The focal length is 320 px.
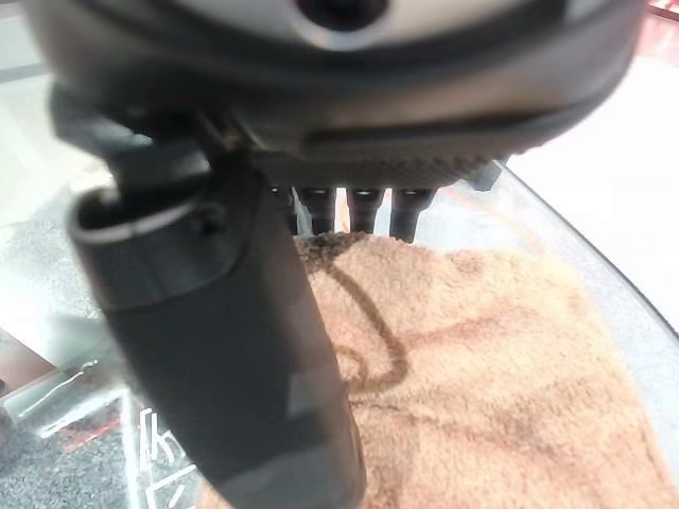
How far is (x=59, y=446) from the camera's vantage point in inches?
6.27

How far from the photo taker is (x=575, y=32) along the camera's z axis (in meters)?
0.040

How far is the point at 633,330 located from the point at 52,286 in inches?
15.44

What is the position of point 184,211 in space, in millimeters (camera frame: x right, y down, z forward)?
(-23, -8, 47)

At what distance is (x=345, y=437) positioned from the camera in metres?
0.083

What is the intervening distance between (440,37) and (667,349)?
0.259m

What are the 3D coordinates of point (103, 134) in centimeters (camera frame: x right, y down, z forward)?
(-3.6, -2.0, 4.9)

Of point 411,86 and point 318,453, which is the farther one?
point 318,453

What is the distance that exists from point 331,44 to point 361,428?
11.8cm

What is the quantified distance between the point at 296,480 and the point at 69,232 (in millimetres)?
70

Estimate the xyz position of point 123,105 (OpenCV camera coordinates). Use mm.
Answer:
(-32, -24, 49)

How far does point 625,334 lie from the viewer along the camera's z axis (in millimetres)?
203

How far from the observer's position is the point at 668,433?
0.527ft

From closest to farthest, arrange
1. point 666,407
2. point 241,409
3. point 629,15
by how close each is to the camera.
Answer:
1. point 629,15
2. point 241,409
3. point 666,407

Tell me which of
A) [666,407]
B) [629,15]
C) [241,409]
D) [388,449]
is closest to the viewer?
[629,15]

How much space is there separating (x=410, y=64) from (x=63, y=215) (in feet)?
1.087

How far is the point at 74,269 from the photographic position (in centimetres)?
23.6

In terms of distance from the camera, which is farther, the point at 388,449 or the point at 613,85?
the point at 388,449

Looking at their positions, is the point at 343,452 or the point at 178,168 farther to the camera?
the point at 343,452

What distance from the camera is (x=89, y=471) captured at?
0.152m

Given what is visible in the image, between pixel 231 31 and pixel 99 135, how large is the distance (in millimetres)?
27

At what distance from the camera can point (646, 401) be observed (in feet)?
0.566

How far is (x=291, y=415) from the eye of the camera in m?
0.067
